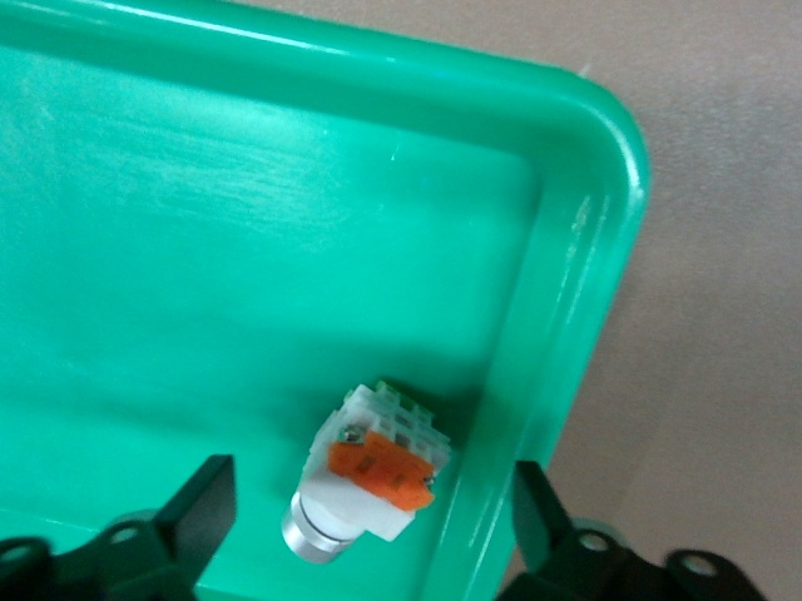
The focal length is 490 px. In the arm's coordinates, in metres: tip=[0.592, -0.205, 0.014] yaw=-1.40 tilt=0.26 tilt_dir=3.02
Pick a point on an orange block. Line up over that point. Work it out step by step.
Orange block: pixel (371, 470)
Spot straight below the gripper: (374, 489)
Offset right in the image ≈ 0.002 m
Offset up in the image ≈ 0.017 m
Image right, in the arm's axes = (cos(yaw), sin(yaw)) = (cos(-1.40), sin(-1.40)) = (0.170, -0.985)
Image up, in the arm's axes = (-sin(yaw), cos(yaw)) = (0.985, 0.170)
Move = offset right * image right + offset up * image up = 0.002 * (0.170, -0.985) + 0.017 * (0.985, 0.170) = (0.017, 0.001) m
Goal = tip + move = (0.592, -0.205) + (0.017, 0.001) = (0.609, -0.204) m
Length of the move = sqrt(0.017^2 + 0.001^2) = 0.017 m
Lined up before the move (within 0.02 m)? 0.017 < 0.02, so yes
